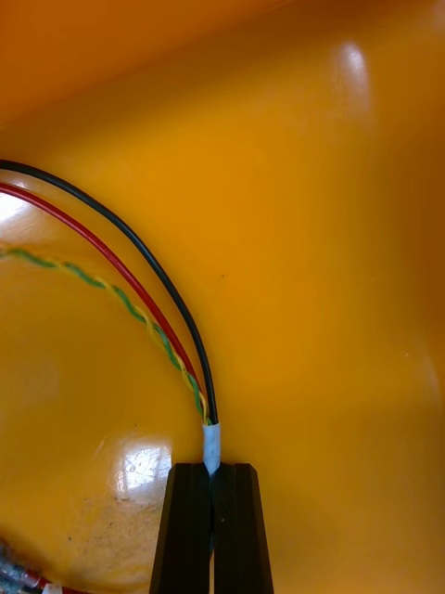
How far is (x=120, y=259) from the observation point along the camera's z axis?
0.274 ft

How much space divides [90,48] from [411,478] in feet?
0.417

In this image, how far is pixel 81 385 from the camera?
0.299ft

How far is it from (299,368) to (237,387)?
0.016m

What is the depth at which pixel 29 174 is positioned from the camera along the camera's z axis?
3.06 inches

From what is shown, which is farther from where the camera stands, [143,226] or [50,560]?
[50,560]

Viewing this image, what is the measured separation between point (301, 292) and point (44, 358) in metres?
0.064

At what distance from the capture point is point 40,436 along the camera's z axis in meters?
0.095

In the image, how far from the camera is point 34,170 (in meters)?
0.078

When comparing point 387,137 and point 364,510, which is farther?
point 364,510

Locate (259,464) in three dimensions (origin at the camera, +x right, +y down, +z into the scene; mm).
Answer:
(12, 45, 99)

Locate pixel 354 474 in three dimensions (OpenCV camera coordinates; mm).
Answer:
(39, 49, 100)

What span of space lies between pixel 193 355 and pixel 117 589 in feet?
0.264

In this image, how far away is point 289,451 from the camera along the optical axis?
0.097m

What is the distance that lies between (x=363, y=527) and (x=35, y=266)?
11.4cm

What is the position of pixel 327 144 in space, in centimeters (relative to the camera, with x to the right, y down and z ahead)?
(2.4, -3.3, 7.8)

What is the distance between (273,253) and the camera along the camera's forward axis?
0.084m

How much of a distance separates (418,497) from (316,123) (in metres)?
0.103

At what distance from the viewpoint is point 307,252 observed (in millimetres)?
84

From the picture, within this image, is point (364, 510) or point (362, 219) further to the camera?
point (364, 510)

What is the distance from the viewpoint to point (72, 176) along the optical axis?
0.257ft
